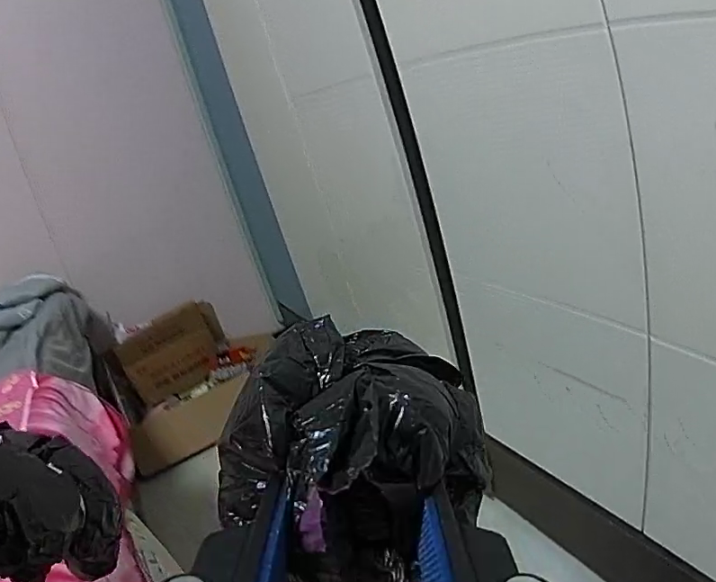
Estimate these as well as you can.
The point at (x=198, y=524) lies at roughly 4.1 feet from the camera.
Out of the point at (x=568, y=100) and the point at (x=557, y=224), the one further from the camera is the point at (x=557, y=224).
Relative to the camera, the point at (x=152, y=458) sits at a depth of 4.9 feet.
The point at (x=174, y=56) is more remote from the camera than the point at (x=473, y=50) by 3.5 feet.
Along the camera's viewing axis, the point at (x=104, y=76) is 5.1 feet out.
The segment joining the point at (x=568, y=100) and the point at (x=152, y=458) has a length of 4.7 feet.
